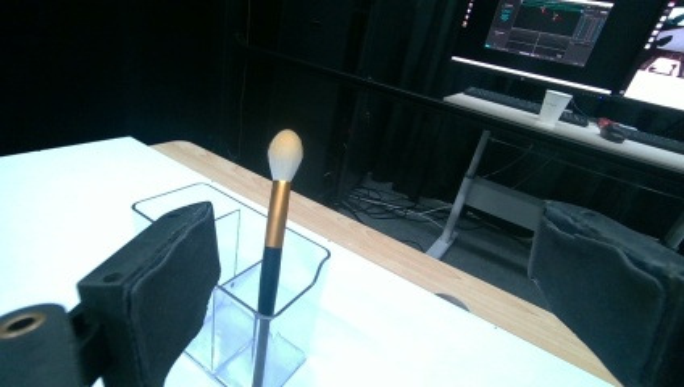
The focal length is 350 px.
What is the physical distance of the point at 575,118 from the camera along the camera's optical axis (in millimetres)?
1235

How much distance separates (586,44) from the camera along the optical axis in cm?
127.5

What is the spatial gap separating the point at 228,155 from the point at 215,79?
314mm

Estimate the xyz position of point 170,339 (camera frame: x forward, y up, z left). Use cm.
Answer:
(6.9, -2.9, 3.4)

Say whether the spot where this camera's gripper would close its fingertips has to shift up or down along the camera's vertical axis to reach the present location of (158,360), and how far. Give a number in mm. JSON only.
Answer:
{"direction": "down", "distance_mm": 25}

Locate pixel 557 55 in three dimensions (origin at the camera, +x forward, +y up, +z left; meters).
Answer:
(1.323, 0.524, -0.821)

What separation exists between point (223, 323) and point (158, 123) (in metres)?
1.319

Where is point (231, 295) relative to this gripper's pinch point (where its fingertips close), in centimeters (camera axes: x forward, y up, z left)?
(8.9, -5.3, 7.2)

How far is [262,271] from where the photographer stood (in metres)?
0.235

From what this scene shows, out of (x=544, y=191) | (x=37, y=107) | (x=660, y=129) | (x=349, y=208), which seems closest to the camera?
(x=37, y=107)

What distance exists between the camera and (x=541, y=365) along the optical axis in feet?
1.039

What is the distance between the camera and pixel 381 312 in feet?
1.106

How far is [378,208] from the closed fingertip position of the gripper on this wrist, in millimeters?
1953

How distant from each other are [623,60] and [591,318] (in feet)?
5.237

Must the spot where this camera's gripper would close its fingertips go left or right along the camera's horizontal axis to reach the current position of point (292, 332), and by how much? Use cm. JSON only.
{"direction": "left", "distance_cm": 4.0}

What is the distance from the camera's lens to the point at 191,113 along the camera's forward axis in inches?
56.20

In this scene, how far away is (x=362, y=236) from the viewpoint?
19.13 inches

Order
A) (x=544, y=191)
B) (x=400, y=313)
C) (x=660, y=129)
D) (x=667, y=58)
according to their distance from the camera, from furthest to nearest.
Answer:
1. (x=544, y=191)
2. (x=660, y=129)
3. (x=667, y=58)
4. (x=400, y=313)

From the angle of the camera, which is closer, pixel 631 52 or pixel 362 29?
pixel 631 52

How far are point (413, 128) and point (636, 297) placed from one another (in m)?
2.133

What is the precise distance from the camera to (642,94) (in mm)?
1259

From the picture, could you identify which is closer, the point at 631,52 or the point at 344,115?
the point at 631,52

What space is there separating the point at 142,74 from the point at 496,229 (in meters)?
1.921

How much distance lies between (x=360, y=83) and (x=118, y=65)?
0.789 m

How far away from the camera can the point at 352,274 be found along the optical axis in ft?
1.238

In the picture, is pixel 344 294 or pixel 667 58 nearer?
pixel 344 294

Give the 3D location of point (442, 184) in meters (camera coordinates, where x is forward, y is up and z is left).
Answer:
(2.161, 0.053, -0.625)
